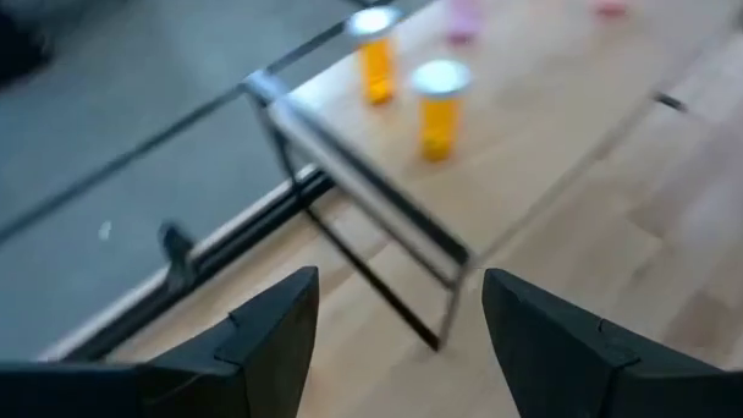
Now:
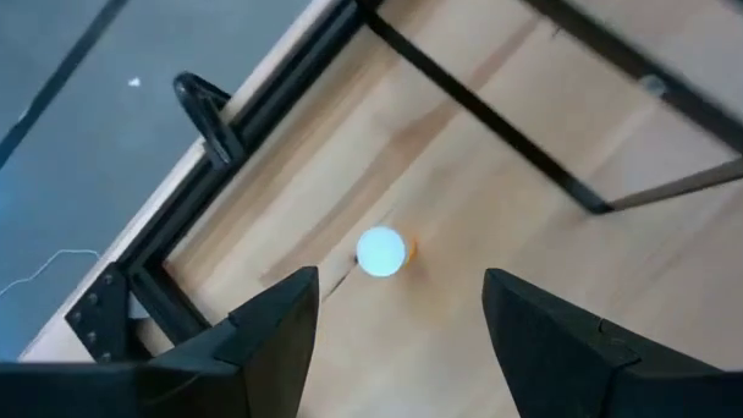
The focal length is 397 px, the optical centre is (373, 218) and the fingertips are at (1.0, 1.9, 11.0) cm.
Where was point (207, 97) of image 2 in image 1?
[178, 245]
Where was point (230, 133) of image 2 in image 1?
[189, 268]
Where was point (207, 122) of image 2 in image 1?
[175, 258]
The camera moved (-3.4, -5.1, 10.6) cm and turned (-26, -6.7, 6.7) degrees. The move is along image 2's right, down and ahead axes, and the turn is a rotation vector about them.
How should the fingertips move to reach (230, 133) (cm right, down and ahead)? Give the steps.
Same point in image 1: (189, 268)
Lens distortion: small
Corrected for the turn = (189, 268) rotated by (26, 6.7, -6.7) degrees = (234, 104)
Parallax in y = 104 − 133 = -29 px
Pixels from centre = 104 − 218 = -114 px
Depth = (focal length × move down − pixels from centre × move ahead) / parallax = (397 × (-5.1) − (-114) × 10.6) / (-29) = (-2024.7 − (-1208.4)) / (-29) = -816.3 / (-29) = 28.1 cm
Right of the camera = (x − centre x) × depth / focal length = (230 − 373) × 28.1 / 397 = -10.1 cm
Down from the camera = (y − centre y) × depth / focal length = (133 − 218) × 28.1 / 397 = -6.0 cm
From the fingertips = (right, down, depth) − fingertips = (-10.1, -6.0, 28.1) − (1.0, 1.9, 11.0) = (-11.1, -7.9, 17.1) cm
Would closing now pinch that exact spot? no
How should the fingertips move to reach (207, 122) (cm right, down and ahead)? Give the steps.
Same point in image 1: (175, 258)
Lens distortion: small
Corrected for the turn = (175, 258) rotated by (26, 6.7, -6.7) degrees = (218, 95)
Parallax in y = 95 − 122 = -27 px
Pixels from centre = 95 − 218 = -123 px
Depth = (focal length × move down − pixels from centre × move ahead) / parallax = (397 × (-5.1) − (-123) × 10.6) / (-27) = (-2024.7 − (-1303.8)) / (-27) = -720.9 / (-27) = 26.7 cm
Right of the camera = (x − centre x) × depth / focal length = (207 − 373) × 26.7 / 397 = -11.2 cm
Down from the camera = (y − centre y) × depth / focal length = (122 − 218) × 26.7 / 397 = -6.5 cm
From the fingertips = (right, down, depth) − fingertips = (-11.2, -6.5, 26.7) − (1.0, 1.9, 11.0) = (-12.2, -8.4, 15.7) cm
Would closing now pinch that exact spot? no
